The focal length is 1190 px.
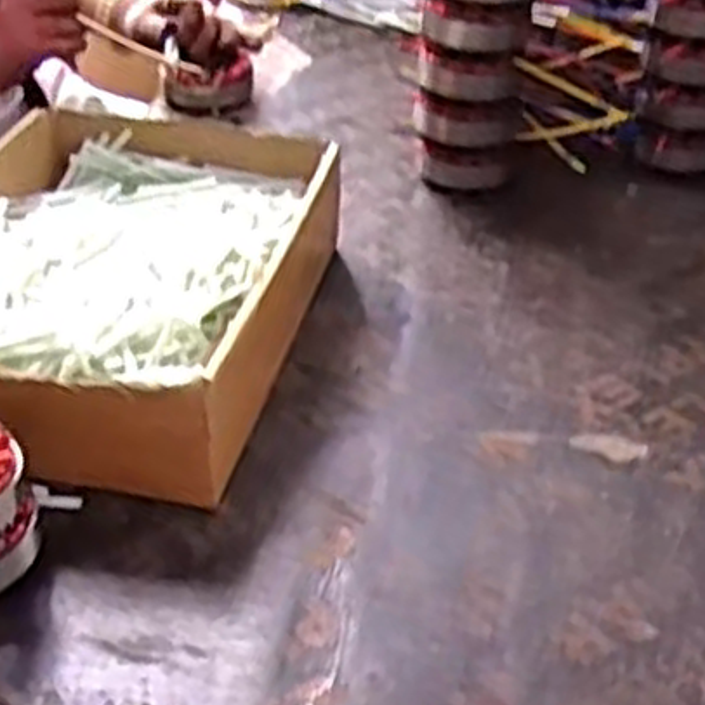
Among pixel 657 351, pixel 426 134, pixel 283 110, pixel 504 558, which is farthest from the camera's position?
pixel 283 110

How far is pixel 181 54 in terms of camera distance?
1.099m

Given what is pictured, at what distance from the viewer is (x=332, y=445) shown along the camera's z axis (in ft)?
2.409

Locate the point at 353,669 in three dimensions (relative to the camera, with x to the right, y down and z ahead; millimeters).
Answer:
(1, 159, 596)

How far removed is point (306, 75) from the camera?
1176 millimetres

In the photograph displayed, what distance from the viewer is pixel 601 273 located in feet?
2.898

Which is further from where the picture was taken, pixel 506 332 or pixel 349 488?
pixel 506 332

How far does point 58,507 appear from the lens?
0.685 meters

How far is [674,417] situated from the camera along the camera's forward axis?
751 millimetres

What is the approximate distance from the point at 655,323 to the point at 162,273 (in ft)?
1.133

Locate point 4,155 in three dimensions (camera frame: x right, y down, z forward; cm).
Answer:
(-25.1, -14.2, 85.6)

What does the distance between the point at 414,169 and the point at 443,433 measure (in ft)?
1.084

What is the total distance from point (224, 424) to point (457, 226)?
0.336 meters

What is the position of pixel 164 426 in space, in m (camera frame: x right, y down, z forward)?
(-0.102, 0.040, 0.642)

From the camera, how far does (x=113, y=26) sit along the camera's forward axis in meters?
1.175

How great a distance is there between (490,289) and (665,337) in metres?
0.133

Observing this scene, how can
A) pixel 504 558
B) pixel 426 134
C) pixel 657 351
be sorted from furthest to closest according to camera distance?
pixel 426 134 → pixel 657 351 → pixel 504 558

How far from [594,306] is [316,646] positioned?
35.9 cm

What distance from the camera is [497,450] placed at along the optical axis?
0.725m

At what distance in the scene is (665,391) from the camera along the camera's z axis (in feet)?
2.535

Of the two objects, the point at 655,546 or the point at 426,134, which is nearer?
the point at 655,546

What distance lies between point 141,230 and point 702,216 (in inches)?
17.59

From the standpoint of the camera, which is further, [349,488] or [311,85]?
[311,85]
